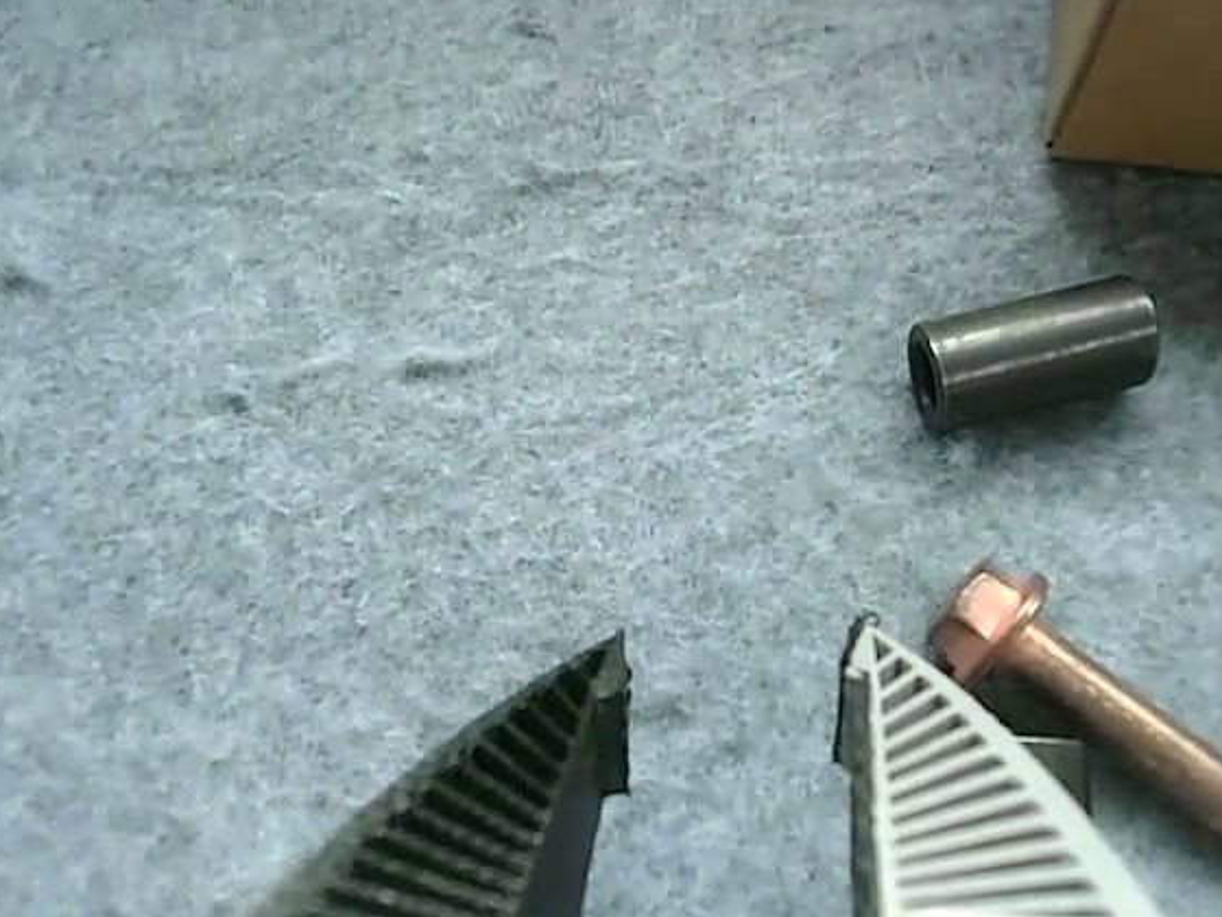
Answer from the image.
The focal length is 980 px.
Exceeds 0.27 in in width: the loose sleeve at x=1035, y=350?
yes
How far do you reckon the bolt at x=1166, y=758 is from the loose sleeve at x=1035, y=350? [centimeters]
about 6 cm
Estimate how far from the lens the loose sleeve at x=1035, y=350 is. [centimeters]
about 15 cm
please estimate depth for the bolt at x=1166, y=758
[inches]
about 5 in
